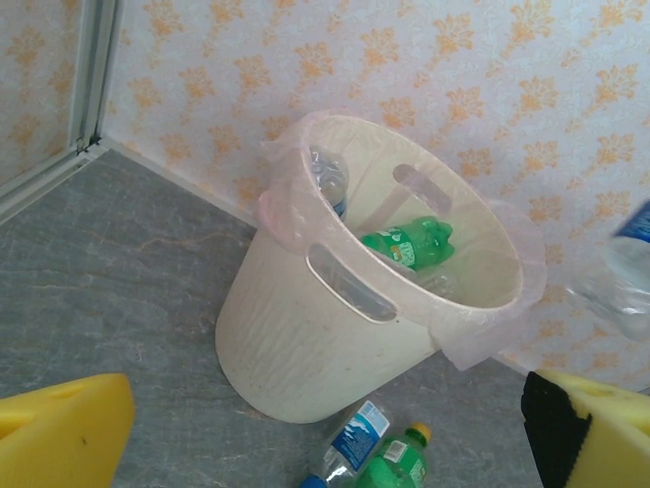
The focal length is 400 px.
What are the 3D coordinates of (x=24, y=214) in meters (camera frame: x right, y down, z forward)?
(-0.381, -0.040, 0.511)

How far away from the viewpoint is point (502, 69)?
530mm

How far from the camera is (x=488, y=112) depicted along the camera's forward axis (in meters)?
0.56

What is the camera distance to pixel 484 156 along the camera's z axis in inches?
23.75

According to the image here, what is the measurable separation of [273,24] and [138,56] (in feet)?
0.73

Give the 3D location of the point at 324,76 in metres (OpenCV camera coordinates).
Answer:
(0.006, -0.244, 0.578)

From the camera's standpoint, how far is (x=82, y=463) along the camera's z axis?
7.5 cm

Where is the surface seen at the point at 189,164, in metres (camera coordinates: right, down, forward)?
(-0.231, -0.143, 0.705)

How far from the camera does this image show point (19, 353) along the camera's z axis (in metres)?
0.41

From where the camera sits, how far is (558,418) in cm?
8.0

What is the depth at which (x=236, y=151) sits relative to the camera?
0.68 m

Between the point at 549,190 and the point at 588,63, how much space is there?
0.18m

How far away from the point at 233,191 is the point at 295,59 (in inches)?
10.20

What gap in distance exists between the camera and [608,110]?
53.5cm

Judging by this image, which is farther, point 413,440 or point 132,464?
point 413,440

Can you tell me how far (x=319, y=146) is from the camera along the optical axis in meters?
0.42

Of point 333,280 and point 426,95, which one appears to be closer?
point 333,280

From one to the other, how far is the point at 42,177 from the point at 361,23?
504 millimetres

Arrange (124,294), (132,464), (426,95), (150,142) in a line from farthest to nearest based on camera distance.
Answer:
1. (150,142)
2. (426,95)
3. (124,294)
4. (132,464)

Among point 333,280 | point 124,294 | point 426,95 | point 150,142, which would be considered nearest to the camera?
point 333,280

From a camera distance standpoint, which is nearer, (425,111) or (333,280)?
(333,280)

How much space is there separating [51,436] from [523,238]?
452mm

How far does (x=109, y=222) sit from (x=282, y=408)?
354mm
